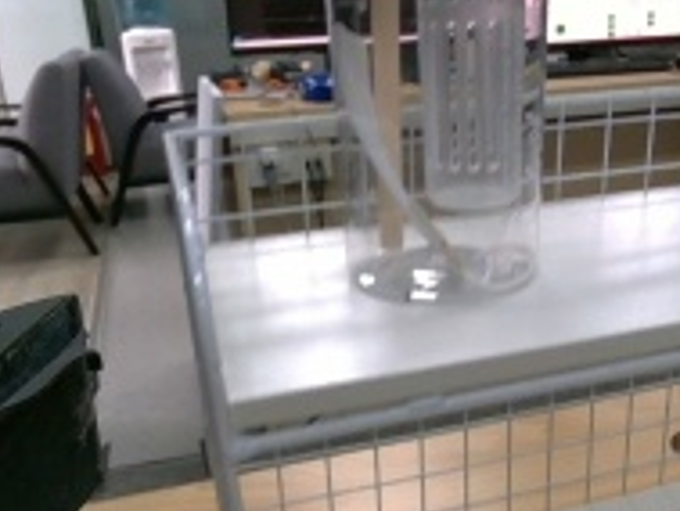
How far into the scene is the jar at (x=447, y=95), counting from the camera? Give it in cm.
approx. 24 centimeters

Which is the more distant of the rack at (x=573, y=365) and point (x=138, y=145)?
point (x=138, y=145)

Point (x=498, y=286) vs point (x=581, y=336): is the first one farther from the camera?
yes

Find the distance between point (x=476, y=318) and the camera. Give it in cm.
approx. 25 centimeters

